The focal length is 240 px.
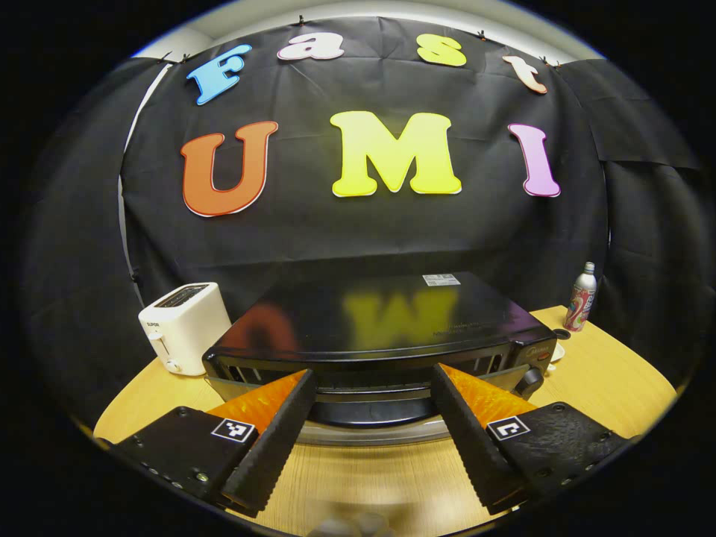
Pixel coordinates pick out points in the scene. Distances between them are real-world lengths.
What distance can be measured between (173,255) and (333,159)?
1.690 ft

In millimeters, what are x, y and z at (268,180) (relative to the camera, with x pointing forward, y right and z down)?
(508, -217, -240)

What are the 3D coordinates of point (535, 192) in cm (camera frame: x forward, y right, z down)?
(51.8, 50.8, -25.6)

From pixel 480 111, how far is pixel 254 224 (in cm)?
72.7

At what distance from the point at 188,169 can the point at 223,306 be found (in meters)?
0.43

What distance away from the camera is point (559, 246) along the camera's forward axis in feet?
1.83

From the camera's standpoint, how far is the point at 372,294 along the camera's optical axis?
0.28 m

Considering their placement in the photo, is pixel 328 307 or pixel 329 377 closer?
pixel 329 377

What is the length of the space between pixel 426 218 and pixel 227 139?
1.917 ft

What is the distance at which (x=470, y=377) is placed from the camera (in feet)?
0.37

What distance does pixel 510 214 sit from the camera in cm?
53.7

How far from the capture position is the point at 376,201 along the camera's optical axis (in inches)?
20.90

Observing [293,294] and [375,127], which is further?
[375,127]

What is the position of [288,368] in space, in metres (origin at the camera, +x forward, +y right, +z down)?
(0.161, -0.054, 0.086)

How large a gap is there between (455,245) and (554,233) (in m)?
0.38

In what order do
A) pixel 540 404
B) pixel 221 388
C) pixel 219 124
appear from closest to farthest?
pixel 221 388 < pixel 540 404 < pixel 219 124

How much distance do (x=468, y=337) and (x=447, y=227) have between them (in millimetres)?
435

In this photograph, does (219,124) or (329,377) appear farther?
(219,124)

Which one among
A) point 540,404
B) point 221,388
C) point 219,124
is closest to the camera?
point 221,388

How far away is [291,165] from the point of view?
0.51 m

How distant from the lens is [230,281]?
53.7 cm

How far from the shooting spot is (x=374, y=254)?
54.8cm

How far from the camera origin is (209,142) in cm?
46.6
